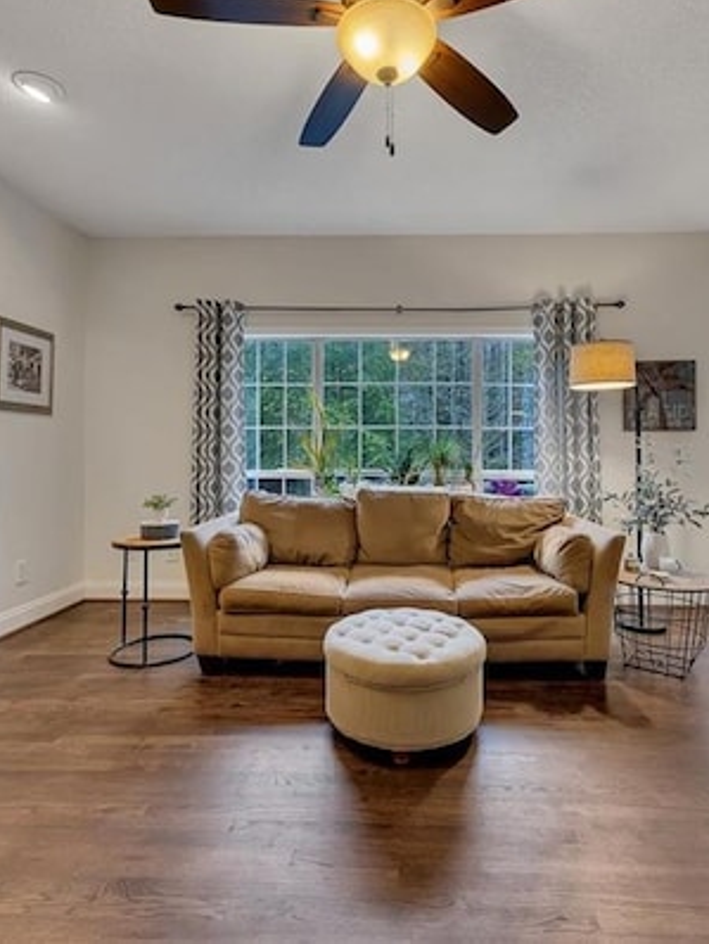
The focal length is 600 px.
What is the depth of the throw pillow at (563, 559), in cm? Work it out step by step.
Endpoints: (575, 526), (575, 592)
True span ≈ 32.9 cm
Span in the image = 592 − 526 = 66 px
Depth = focal length × true span ÷ span in the image = 600 × 32.9 ÷ 66 = 299.1 cm
